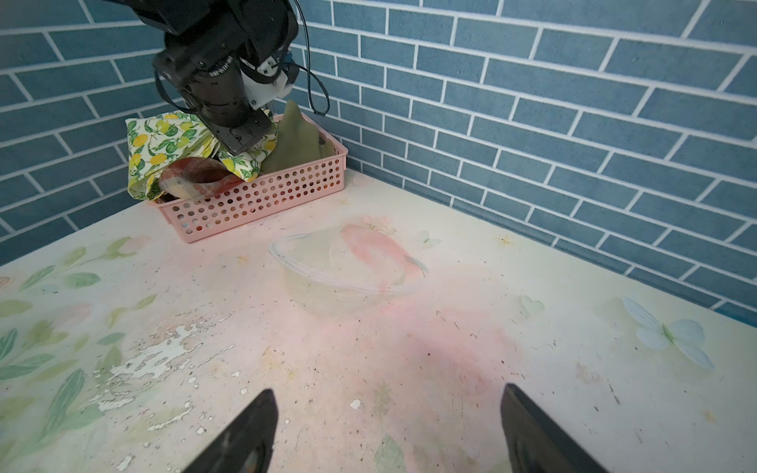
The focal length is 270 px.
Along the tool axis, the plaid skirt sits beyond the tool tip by thirteen inches.
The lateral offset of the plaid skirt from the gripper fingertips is eleven inches left.
